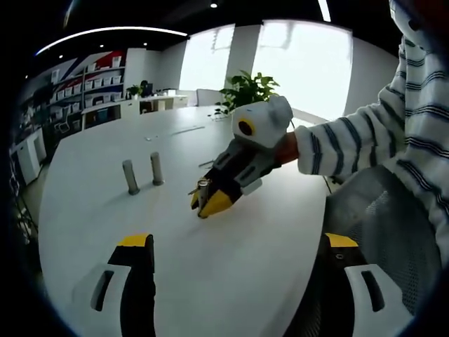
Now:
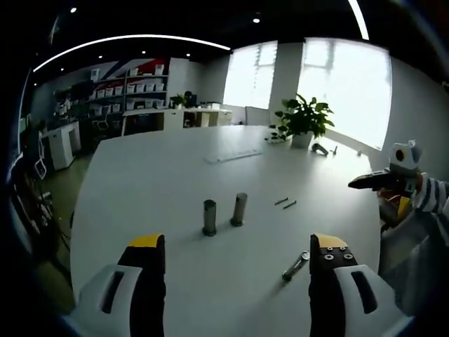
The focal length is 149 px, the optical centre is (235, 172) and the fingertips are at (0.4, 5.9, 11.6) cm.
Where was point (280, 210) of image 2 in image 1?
[202, 170]
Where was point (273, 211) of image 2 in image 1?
[195, 171]
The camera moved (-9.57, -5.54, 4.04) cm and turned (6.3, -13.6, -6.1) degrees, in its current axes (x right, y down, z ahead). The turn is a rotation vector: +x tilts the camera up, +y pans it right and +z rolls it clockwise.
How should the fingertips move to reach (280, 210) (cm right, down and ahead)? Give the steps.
In image 1: (202, 170)
Lens distortion: too large to triangulate
Depth ≈ 32.3 cm
Right of the camera ≈ 10.5 cm
Down from the camera ≈ 8.9 cm
Offset = (right, down, depth) − fingertips = (10.5, 8.9, 32.3) − (0.4, 5.9, 11.6) = (10.1, 3.0, 20.7) cm
Between the fingers? no
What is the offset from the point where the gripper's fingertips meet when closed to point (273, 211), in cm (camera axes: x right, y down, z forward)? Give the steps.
In image 1: (195, 171)
Lens distortion: too large to triangulate
Depth ≈ 31.8 cm
Right of the camera ≈ 8.7 cm
Down from the camera ≈ 8.8 cm
Offset = (right, down, depth) − fingertips = (8.7, 8.8, 31.8) − (0.4, 5.9, 11.6) = (8.3, 2.9, 20.2) cm
Between the fingers? no
